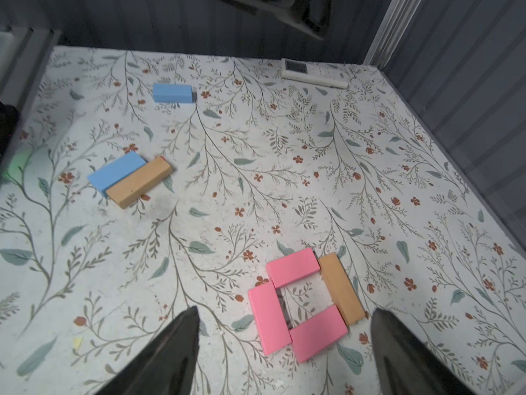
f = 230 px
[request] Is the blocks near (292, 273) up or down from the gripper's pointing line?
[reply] down
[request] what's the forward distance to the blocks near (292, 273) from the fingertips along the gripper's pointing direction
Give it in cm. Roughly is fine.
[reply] 14
